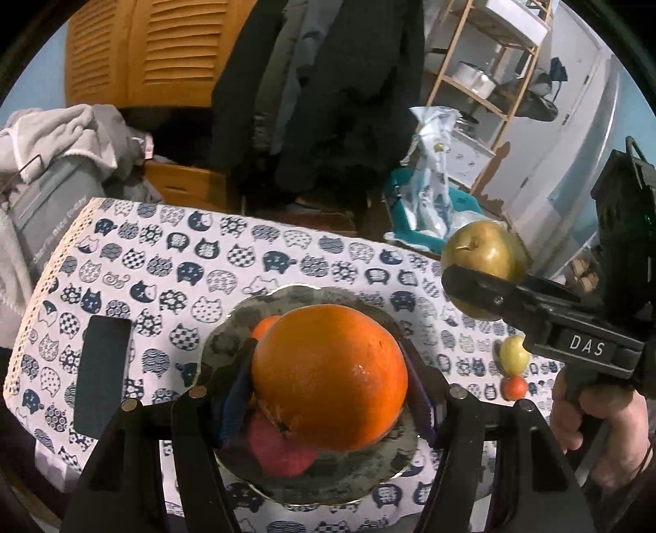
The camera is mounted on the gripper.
- estimated 3D distance, the point at (263, 134) to the point at (309, 181): 15.6 cm.
- range to the point at (317, 128): 44.1 cm.
- estimated depth of the point at (274, 367): 8.3 cm.
- distance from camera to the point at (263, 134): 48.3 cm.
- sensor-to-point at (338, 471) distance: 21.4 cm.
- nearest pick (the point at (497, 199), the point at (309, 181)): The point at (309, 181).
- point-to-point distance the point at (388, 442)–the point at (338, 471): 6.6 cm.
